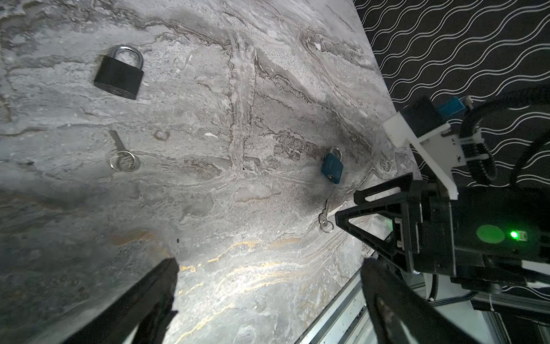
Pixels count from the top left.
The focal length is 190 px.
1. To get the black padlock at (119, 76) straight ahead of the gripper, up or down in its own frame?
It's up in the gripper's frame.
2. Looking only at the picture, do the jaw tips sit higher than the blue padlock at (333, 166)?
No.
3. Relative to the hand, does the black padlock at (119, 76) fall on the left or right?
Confirmed: left.
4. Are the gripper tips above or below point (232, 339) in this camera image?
The gripper tips appear above point (232, 339) in the camera image.
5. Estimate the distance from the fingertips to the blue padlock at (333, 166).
The blue padlock at (333, 166) is 25.0 centimetres away.
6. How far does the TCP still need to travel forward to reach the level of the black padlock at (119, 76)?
Approximately 13.1 centimetres.
